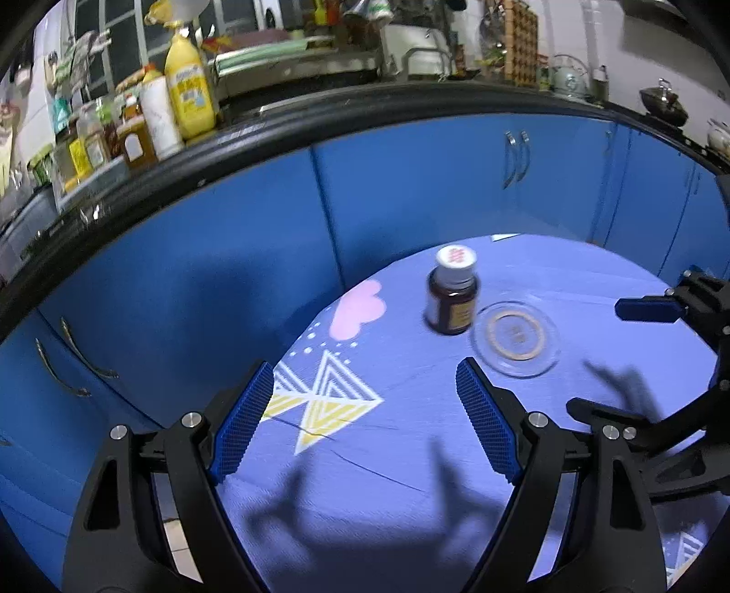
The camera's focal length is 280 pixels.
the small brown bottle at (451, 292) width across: 4.1 cm
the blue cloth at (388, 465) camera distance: 16.4 cm
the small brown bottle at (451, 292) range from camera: 21.3 cm
